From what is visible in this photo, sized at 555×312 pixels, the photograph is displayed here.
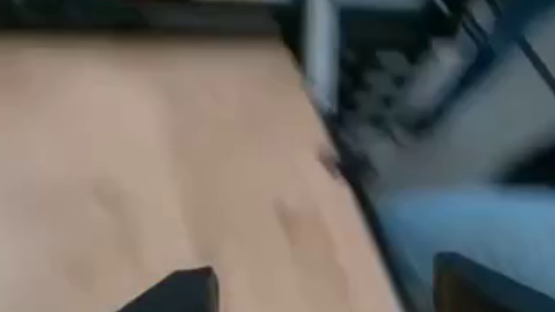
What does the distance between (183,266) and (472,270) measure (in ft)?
1.401

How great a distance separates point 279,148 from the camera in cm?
61.9

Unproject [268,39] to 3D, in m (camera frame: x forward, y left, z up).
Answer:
(0.727, 0.012, 0.145)

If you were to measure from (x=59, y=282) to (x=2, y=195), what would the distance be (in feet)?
0.323

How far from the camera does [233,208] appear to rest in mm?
554

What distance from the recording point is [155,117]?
0.597 meters

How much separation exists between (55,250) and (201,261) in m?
0.123

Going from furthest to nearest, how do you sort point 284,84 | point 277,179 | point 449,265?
1. point 284,84
2. point 277,179
3. point 449,265

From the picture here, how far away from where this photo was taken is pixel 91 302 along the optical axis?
0.457 meters

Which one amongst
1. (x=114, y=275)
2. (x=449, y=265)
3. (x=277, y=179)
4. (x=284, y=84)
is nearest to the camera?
(x=449, y=265)

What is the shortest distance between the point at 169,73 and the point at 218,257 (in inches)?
9.15

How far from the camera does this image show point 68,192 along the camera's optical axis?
1.687 feet

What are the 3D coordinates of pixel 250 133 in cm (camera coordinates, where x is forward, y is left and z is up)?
(62.1, 2.9, 2.3)

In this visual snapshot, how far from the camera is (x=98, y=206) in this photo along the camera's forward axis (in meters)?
0.514

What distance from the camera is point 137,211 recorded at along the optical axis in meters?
0.521

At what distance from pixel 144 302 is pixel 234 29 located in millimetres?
643

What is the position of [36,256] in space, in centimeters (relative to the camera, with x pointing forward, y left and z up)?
(46.9, 20.0, -8.3)

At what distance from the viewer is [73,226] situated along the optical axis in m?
0.494

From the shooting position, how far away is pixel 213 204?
0.551 m

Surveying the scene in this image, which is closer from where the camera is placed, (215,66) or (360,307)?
(360,307)

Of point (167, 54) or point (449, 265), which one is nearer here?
point (449, 265)

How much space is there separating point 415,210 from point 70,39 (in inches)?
16.75

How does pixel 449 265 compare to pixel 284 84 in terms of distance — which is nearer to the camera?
pixel 449 265
